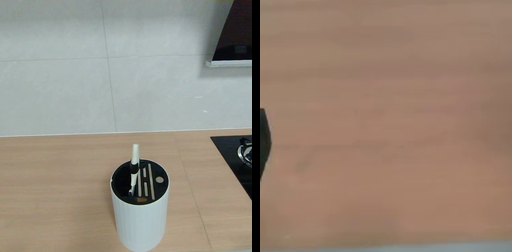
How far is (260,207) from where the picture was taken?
397mm

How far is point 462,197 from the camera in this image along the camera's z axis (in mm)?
393

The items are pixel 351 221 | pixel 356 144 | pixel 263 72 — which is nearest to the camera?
pixel 351 221

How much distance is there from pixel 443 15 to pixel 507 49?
0.442ft

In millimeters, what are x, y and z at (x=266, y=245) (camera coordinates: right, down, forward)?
(-99, 100, 366)

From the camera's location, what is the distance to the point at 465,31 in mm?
637

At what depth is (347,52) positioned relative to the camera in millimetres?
609

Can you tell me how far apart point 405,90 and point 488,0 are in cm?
28.8

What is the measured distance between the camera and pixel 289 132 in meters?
0.481

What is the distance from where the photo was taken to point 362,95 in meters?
0.524

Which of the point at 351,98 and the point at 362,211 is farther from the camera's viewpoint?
the point at 351,98

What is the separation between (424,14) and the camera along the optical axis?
68.7 centimetres

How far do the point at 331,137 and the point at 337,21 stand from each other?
0.915 feet

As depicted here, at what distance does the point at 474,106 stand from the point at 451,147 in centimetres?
7.5

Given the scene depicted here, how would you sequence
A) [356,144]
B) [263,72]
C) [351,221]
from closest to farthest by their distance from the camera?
1. [351,221]
2. [356,144]
3. [263,72]

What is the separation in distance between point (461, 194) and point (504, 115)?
129 mm

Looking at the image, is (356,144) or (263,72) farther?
(263,72)

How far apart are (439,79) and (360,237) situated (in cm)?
25.0

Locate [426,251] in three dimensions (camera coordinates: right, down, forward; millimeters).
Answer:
(37, 111, 383)

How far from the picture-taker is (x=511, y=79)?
0.535 meters

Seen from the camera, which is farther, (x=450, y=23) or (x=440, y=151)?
(x=450, y=23)

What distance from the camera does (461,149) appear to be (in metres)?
0.441

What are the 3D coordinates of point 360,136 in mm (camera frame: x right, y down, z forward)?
(-25, 11, 467)
